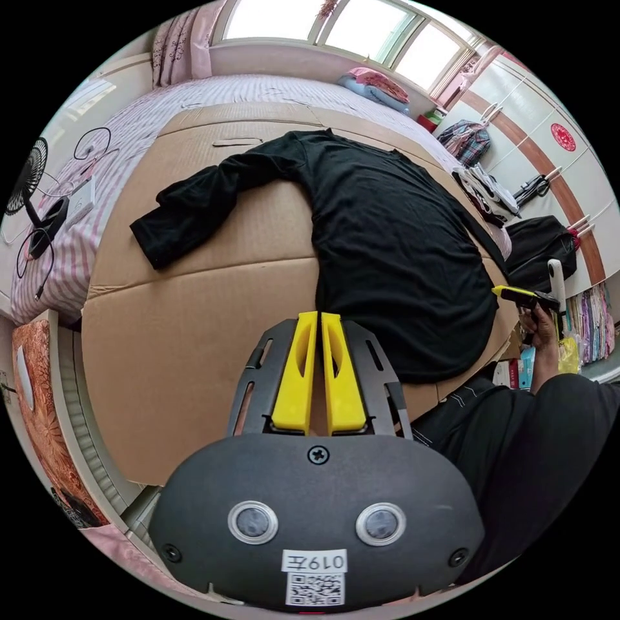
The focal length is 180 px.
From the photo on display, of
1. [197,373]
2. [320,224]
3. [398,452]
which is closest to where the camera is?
[398,452]

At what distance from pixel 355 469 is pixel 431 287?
32.0 centimetres

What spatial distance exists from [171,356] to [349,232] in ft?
0.94

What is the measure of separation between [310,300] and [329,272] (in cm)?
4.7

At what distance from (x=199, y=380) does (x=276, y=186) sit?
0.998 feet

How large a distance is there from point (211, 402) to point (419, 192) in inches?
24.10

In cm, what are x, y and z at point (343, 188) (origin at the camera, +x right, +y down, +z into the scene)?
(5.8, -23.3, 28.5)

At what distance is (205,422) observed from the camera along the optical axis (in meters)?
0.16

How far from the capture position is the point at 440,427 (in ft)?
0.71

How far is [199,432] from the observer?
0.15m

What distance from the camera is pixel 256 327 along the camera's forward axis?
7.73 inches

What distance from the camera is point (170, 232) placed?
177 millimetres

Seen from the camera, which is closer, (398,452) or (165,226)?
(398,452)

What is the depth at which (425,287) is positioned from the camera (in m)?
0.27

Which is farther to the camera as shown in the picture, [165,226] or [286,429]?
[165,226]

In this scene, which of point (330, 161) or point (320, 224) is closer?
point (320, 224)

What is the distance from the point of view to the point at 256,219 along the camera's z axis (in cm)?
22.8

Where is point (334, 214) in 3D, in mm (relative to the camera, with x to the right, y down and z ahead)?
(36, -157, 259)

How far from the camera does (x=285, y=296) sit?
0.21m

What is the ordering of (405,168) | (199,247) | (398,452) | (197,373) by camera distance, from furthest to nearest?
(405,168)
(199,247)
(197,373)
(398,452)

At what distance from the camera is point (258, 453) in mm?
45

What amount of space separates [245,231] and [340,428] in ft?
0.80

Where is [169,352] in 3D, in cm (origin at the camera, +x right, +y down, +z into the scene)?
(-15.9, 4.2, 16.3)
